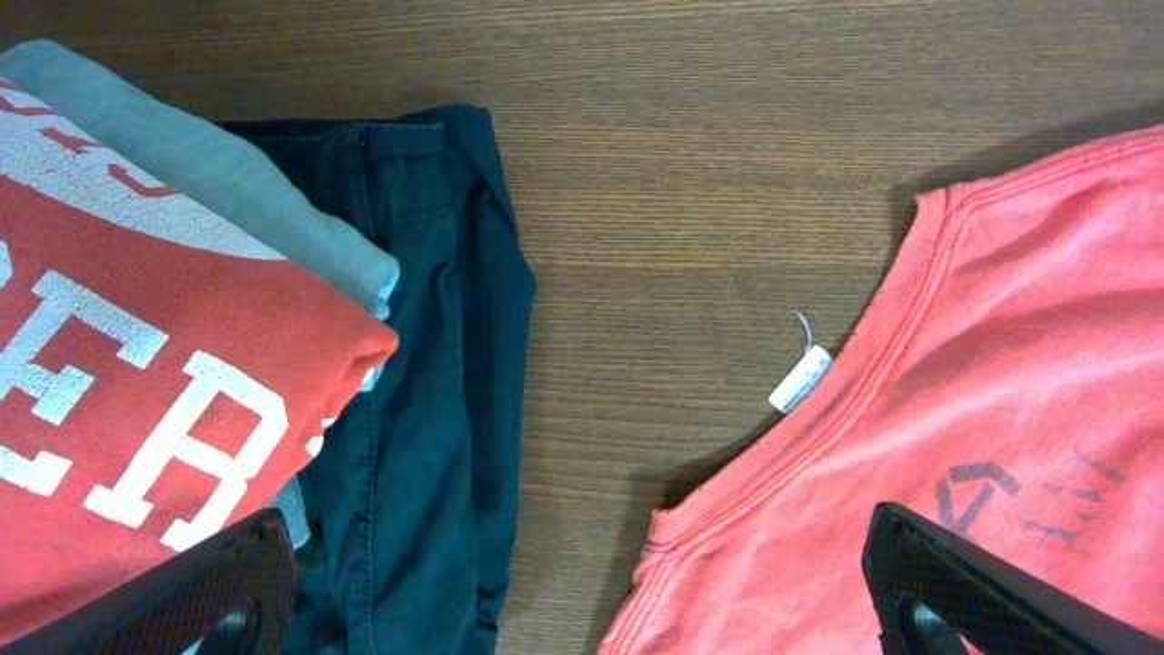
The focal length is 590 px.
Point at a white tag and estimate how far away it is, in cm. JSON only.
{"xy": [806, 373], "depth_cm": 26.2}
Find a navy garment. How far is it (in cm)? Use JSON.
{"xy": [410, 479], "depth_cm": 23.2}
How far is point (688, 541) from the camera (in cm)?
25.6
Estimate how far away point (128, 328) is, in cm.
16.3
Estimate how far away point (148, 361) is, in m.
0.16
